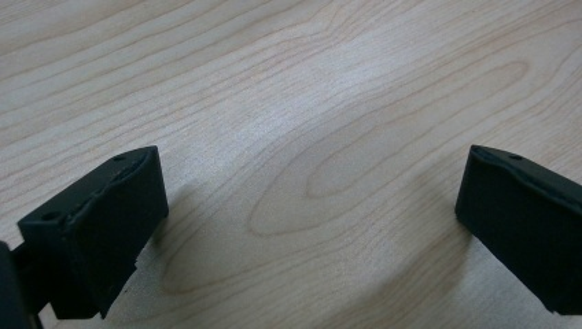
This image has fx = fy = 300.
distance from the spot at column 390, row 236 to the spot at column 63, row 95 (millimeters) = 141
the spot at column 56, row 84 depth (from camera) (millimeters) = 123
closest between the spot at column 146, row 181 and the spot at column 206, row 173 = spot at column 146, row 181
